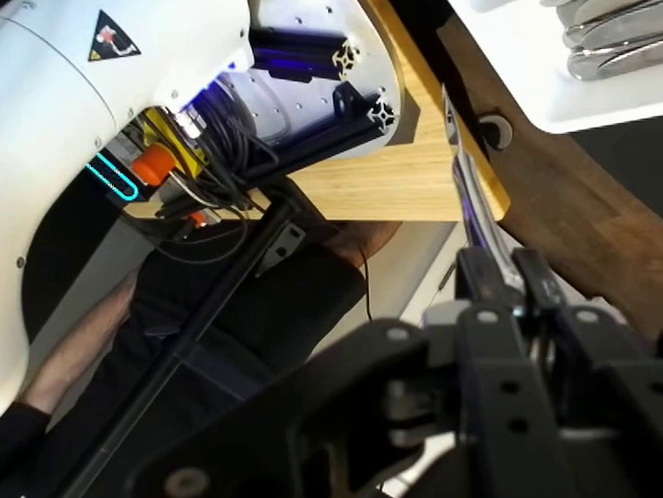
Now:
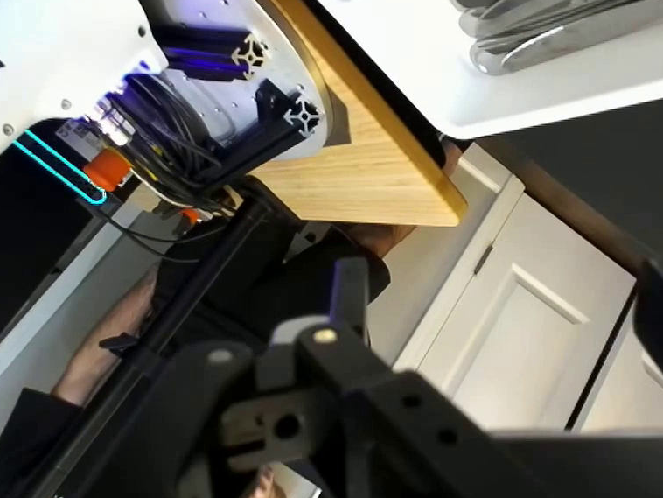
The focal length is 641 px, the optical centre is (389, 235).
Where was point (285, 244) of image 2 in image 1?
[265, 256]
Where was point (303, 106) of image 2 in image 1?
[382, 106]
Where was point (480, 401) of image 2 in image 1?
hidden
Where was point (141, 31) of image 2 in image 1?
[241, 32]
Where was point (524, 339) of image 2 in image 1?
hidden
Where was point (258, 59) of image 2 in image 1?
[350, 62]
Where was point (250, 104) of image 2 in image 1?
[319, 105]
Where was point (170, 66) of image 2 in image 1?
[256, 65]
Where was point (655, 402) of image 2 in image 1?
hidden
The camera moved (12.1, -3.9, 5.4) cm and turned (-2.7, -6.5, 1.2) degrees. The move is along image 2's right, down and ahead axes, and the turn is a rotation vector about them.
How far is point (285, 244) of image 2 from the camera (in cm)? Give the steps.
Match in image 1: (265, 256)
Lens distortion: small
Without the rotation = (265, 256) rotated by (2.7, 6.5, -1.2) degrees = (339, 227)
Disparity in x = 339 − 285 = 54 px
Pixels from centre = 339 − 389 = -50 px
Depth = (focal length × move right − pixels from centre × move ahead) / disparity = (641 × 12.1 − (-50) × 5.4) / 54 = (7756.1 − (-270)) / 54 = 8026.1 / 54 = 148.6 cm
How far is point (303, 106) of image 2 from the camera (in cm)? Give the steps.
Match in image 1: (382, 106)
Lens distortion: small
Without the rotation = (382, 106) rotated by (2.7, 6.5, -1.2) degrees = (452, 73)
Disparity in x = 452 − 303 = 149 px
Pixels from centre = 452 − 389 = 63 px
Depth = (focal length × move right − pixels from centre × move ahead) / disparity = (641 × 12.1 − 63 × 5.4) / 149 = (7756.1 − 340.2) / 149 = 7415.9 / 149 = 49.8 cm
